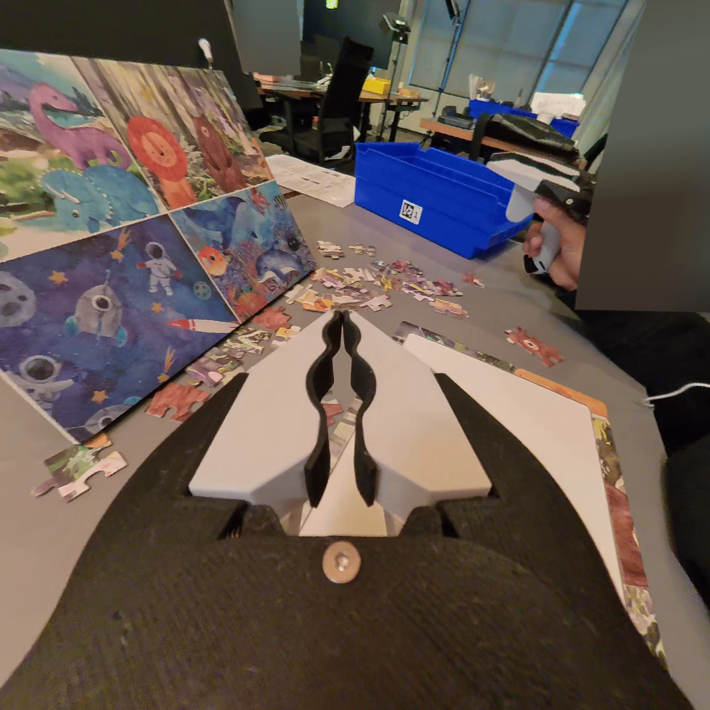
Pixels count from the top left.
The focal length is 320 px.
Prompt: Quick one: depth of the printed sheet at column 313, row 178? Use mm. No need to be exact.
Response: About 700 mm.

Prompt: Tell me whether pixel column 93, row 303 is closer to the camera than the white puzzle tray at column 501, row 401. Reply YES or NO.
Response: YES.

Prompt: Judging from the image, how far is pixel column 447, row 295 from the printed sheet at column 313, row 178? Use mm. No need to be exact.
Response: About 472 mm.

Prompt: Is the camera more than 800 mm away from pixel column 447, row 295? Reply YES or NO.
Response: NO.

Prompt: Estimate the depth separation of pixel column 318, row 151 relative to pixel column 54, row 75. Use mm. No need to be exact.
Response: About 1829 mm.

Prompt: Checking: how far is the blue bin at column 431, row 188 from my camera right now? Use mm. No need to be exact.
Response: About 507 mm.

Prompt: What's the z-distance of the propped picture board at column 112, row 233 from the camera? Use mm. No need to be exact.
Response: About 221 mm.

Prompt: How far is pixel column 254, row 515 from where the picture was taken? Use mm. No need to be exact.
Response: About 60 mm.

